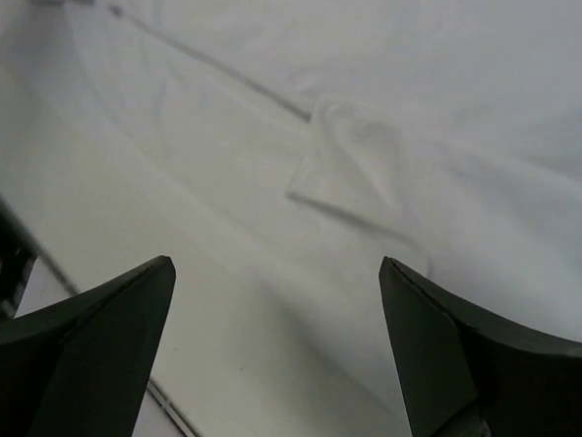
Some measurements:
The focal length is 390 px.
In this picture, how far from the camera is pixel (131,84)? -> 31.0 centimetres
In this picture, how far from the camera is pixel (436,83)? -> 20.3 centimetres
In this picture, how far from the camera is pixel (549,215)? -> 18.0 centimetres
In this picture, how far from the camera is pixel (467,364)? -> 7.8 centimetres
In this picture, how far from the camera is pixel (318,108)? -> 23.5 centimetres
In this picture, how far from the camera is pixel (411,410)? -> 11.3 centimetres
